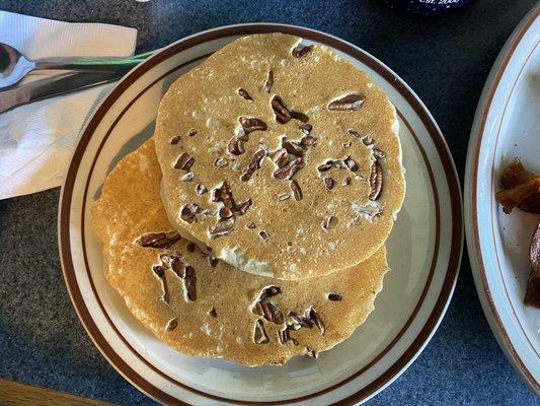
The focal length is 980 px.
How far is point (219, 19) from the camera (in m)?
0.663
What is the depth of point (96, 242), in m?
0.622
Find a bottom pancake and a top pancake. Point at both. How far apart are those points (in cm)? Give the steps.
Bottom pancake: pixel (215, 285), depth ≈ 60.2 cm
Top pancake: pixel (281, 157), depth ≈ 59.2 cm
Gap across the image ≈ 8.7 cm
Depth gap = 60.2 − 59.2 = 1.0 cm
Straight-line distance = √(gap across the image² + depth gap²) = √(8.7² + 1.0²) = 8.8 cm
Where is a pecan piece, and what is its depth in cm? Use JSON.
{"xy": [159, 240], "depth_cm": 60.6}
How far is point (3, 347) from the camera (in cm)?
64.9
